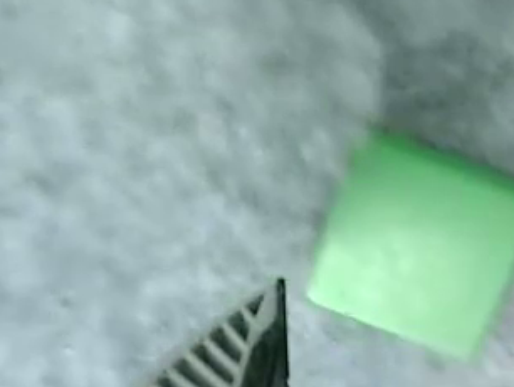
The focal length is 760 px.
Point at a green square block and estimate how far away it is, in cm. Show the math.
Pixel: (429, 231)
Edges: (333, 209), (511, 279)
Size in the image = √((511 − 333)² + (279 − 209)²) = 191 px
Physical size ≈ 3.4 cm
Depth = focal length × physical size / size in the image = 760 × 3.4 / 191 = 13.5 cm
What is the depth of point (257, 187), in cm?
14.7
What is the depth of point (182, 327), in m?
0.158
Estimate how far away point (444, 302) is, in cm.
13.6
